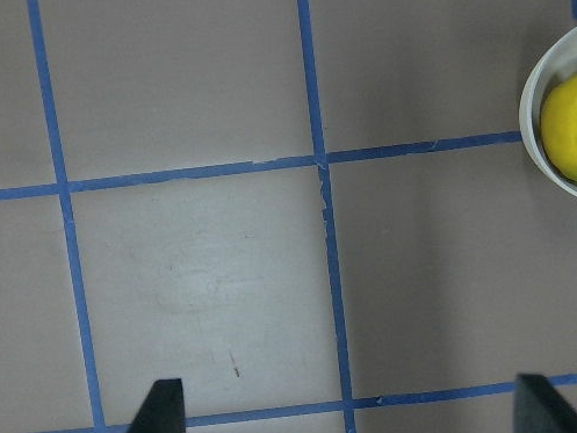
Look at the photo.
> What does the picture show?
A pale surface marked with a grid of blue lines, with part of a white bowl holding something yellow at the right edge and two dark gripper fingertips at the bottom.
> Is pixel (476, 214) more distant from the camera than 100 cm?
no
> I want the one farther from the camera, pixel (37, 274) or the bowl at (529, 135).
pixel (37, 274)
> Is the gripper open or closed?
The gripper is open, with its two dark fingertips far apart.
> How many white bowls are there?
There is one white bowl, partly in view.
